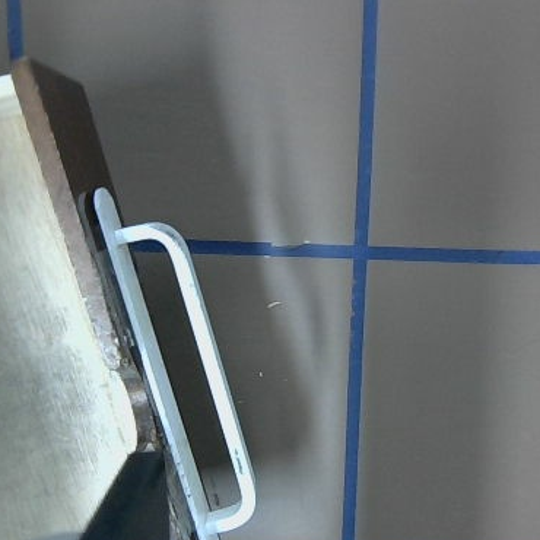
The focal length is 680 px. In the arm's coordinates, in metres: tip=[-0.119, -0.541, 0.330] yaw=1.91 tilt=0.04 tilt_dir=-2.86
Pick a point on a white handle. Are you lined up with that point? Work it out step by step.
White handle: at (209, 521)
Where the gripper would land: (348, 275)
Error right in the picture ≈ -0.080 m
Error up in the picture ≈ -0.115 m
Picture right, in the arm's axes = (cos(yaw), sin(yaw)) = (cos(1.91), sin(1.91)) = (-0.333, 0.943)
Picture up, in the arm's axes = (-sin(yaw), cos(yaw)) = (-0.943, -0.333)
Move = error right × picture right + error up × picture up = -0.080 × (-0.333, 0.943) + (-0.115) × (-0.943, -0.333) = (0.135, -0.037) m
Target = tip + move = (-0.119, -0.541) + (0.135, -0.037) = (0.016, -0.578) m
Distance to move = √(0.135² + (-0.037)²) = 0.140 m
Lined up (within 0.02 m)? 0.140 ≥ 0.02, so no
